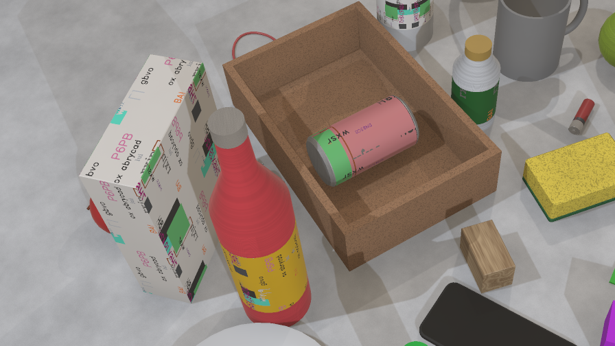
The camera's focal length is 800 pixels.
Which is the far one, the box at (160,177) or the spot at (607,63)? spot at (607,63)
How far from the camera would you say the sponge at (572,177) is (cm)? 89.4
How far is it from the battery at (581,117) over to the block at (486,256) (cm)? 24.8
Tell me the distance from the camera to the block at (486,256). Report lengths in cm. 84.3
